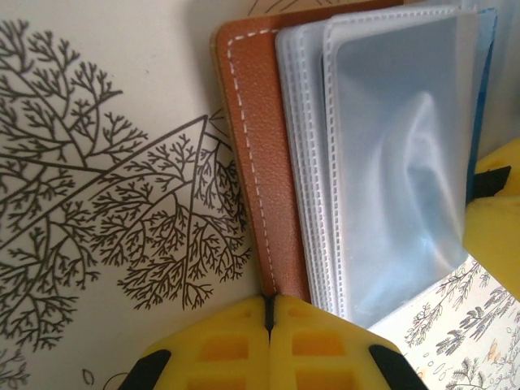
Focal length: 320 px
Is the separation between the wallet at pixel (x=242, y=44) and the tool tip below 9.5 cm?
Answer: Yes.
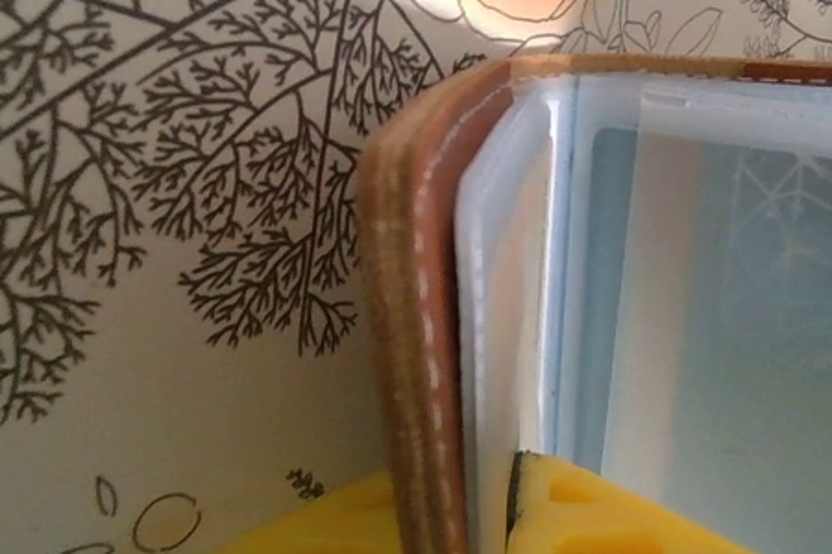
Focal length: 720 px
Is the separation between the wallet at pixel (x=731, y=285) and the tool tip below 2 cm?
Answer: No.
